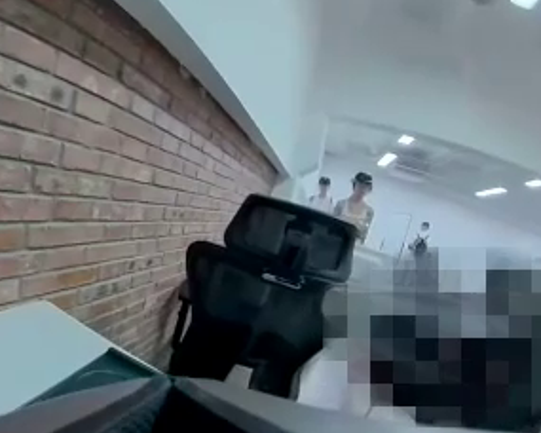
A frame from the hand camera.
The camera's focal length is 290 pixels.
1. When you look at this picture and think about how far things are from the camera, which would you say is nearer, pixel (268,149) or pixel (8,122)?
pixel (8,122)
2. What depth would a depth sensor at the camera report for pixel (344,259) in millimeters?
776 millimeters
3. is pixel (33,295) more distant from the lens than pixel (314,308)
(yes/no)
no
